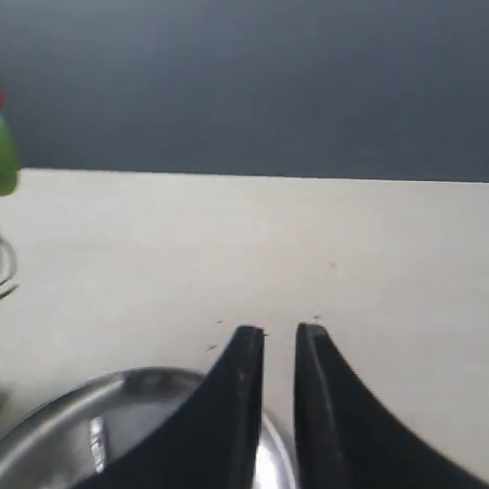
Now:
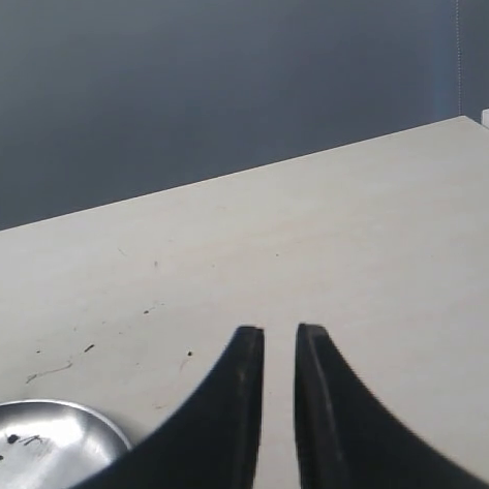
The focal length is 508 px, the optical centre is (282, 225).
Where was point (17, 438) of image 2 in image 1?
hidden
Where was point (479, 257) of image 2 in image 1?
out of view
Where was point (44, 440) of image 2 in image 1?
hidden
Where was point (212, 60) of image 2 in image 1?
[437, 46]
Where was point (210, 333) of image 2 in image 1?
[374, 366]
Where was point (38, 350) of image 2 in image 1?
[220, 318]
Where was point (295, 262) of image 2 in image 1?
[474, 318]
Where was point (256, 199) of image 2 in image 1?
[446, 224]
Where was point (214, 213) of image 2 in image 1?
[399, 226]
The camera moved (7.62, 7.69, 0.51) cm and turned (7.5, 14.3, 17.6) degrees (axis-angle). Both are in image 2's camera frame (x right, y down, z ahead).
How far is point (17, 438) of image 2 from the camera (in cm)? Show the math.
Match in image 1: hidden, so can't triangulate
Depth ≈ 37.0 cm
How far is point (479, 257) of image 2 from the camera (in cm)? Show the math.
Match in image 1: out of view, so can't triangulate
Depth ≈ 46.8 cm
